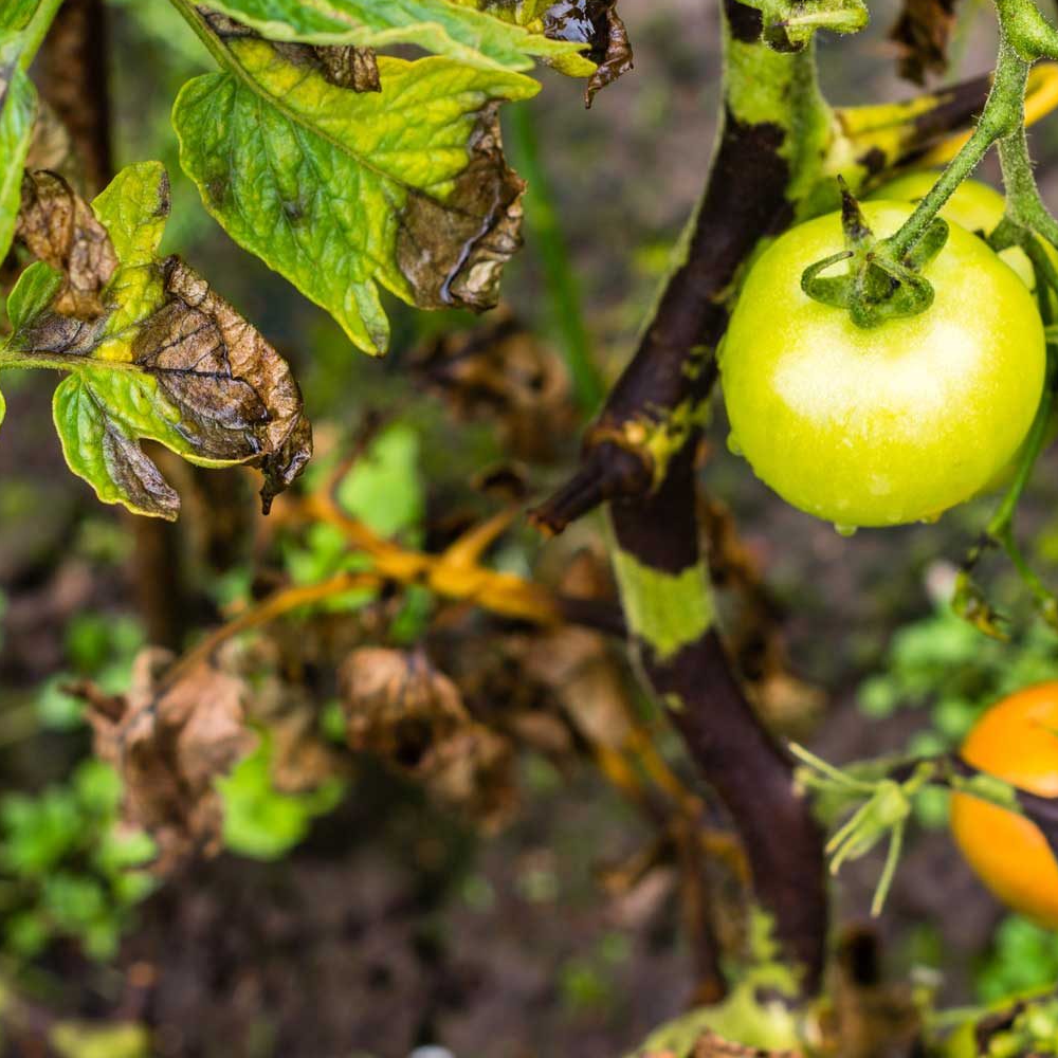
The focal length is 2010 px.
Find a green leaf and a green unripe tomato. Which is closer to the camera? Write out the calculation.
Green leaf: at (353, 5), depth ~ 27.3 cm
Green unripe tomato: at (880, 380), depth ~ 30.7 cm
Comparison: 27.3 < 30.7
Closer to the camera: green leaf
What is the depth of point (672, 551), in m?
0.395
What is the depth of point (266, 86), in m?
0.303
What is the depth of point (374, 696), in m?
0.451
